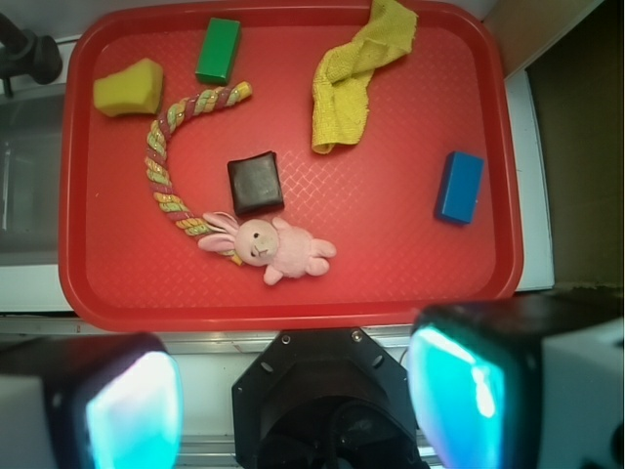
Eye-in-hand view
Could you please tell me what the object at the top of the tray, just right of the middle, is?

A crumpled yellow cloth

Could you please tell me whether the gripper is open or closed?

The gripper is open, with its two fingers spread well apart.

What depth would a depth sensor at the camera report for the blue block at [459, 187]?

28.6 cm

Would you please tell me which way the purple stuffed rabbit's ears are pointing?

The stuffed rabbit is actually pink, not purple, and its ears point to the left.

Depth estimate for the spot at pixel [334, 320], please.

27.6 cm

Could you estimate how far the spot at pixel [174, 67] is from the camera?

30.1 cm

